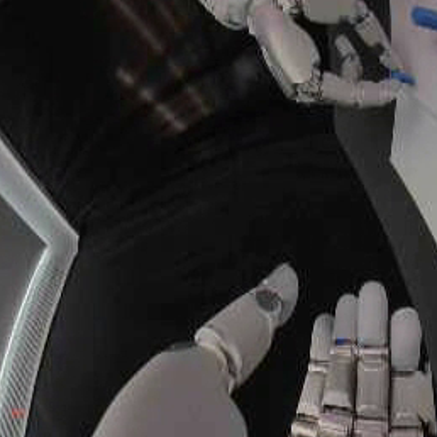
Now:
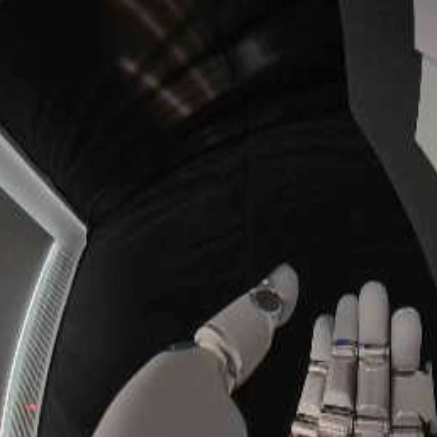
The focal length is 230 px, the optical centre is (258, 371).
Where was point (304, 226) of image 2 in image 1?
[289, 239]
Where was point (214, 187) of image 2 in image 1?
[204, 201]
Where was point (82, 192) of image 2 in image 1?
[75, 200]
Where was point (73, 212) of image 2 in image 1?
[66, 219]
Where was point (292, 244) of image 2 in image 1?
[277, 257]
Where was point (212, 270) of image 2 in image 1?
[201, 280]
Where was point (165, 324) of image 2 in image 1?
[155, 331]
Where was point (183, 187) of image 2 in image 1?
[174, 200]
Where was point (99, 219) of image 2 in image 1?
[90, 228]
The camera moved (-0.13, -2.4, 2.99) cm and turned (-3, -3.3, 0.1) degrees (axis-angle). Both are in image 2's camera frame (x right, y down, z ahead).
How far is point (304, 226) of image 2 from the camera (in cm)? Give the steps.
In image 1: (289, 239)
Lens distortion: too large to triangulate
Depth by eye ≈ 67.0 cm
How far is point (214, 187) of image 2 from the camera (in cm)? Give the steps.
In image 1: (204, 201)
Lens distortion: too large to triangulate
Depth by eye ≈ 89.7 cm
